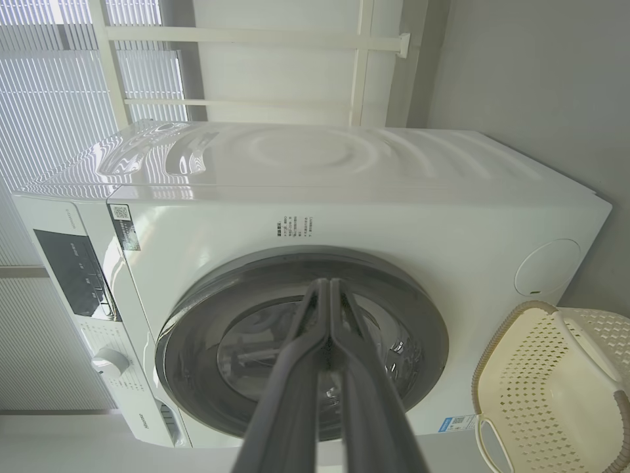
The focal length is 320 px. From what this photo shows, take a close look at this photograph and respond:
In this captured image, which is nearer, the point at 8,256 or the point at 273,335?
the point at 273,335

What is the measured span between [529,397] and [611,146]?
44.9 centimetres

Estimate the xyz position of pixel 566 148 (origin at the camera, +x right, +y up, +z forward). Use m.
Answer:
(0.441, 0.154, 0.561)

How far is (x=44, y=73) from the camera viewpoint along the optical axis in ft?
4.301

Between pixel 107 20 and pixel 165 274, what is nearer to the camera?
pixel 165 274

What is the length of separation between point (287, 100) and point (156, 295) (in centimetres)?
107.3

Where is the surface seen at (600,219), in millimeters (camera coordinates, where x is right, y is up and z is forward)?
(419, 25, 458)

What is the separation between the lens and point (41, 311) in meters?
1.730

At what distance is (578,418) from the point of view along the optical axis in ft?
1.649

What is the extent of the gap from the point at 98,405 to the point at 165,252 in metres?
2.369

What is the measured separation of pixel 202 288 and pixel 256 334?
147 millimetres

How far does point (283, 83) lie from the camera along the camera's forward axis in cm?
129.8

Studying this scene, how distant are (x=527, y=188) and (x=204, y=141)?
0.553 metres

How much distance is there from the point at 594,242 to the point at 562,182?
0.354 ft

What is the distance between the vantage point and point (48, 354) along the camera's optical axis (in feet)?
6.109

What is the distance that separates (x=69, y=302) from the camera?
0.477 metres

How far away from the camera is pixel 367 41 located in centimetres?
117.6

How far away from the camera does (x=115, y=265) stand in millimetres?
435

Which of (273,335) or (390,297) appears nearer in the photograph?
(390,297)

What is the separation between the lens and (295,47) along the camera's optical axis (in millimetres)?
1235

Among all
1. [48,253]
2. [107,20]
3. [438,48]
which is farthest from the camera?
[107,20]

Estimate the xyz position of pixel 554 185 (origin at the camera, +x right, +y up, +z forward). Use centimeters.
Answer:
(37.4, 8.0, 50.0)

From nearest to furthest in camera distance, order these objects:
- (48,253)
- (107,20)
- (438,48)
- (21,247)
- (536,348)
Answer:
1. (48,253)
2. (536,348)
3. (438,48)
4. (107,20)
5. (21,247)
